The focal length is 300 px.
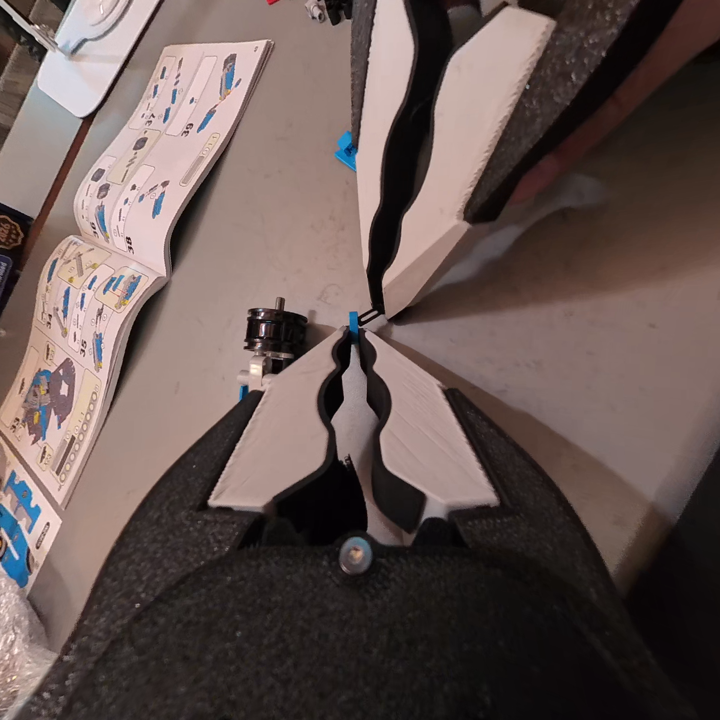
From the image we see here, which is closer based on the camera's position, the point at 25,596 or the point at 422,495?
the point at 422,495

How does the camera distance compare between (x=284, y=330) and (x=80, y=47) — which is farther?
(x=80, y=47)

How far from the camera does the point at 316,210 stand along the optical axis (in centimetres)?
18.0

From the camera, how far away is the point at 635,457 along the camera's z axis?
0.109 m

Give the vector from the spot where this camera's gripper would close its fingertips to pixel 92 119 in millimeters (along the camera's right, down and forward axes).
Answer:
(-263, -223, 144)

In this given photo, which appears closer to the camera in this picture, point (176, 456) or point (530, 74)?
point (530, 74)

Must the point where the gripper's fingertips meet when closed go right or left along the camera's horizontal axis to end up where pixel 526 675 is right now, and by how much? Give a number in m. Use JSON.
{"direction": "right", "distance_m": 0.022}

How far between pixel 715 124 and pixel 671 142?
0.045 ft

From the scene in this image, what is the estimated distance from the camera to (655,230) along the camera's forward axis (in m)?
0.118

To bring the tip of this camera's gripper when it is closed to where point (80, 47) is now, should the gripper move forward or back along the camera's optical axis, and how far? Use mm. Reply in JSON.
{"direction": "forward", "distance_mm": 169}

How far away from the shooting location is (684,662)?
3.42 inches

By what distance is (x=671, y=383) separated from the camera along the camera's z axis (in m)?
0.109

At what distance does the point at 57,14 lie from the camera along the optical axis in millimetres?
1980

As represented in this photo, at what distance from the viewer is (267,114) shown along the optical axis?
208 mm

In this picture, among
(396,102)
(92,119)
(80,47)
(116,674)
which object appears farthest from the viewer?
(80,47)

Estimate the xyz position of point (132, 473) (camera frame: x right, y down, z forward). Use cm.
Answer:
(-15.2, 7.6, 20.1)

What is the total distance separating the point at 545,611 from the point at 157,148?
33.5cm

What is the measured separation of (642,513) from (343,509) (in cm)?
11.4

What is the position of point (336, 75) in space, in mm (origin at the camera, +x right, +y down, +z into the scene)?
(-15, -180, 191)

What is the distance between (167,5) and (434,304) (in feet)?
1.290

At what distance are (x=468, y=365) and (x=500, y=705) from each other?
0.111m

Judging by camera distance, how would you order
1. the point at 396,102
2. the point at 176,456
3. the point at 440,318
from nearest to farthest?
the point at 396,102 → the point at 440,318 → the point at 176,456

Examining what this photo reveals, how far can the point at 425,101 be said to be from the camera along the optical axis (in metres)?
0.095

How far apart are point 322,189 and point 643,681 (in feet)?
0.695

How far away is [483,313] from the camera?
137mm

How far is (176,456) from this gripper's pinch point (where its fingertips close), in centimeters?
14.3

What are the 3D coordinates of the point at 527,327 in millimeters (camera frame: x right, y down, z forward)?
(72, -14, 129)
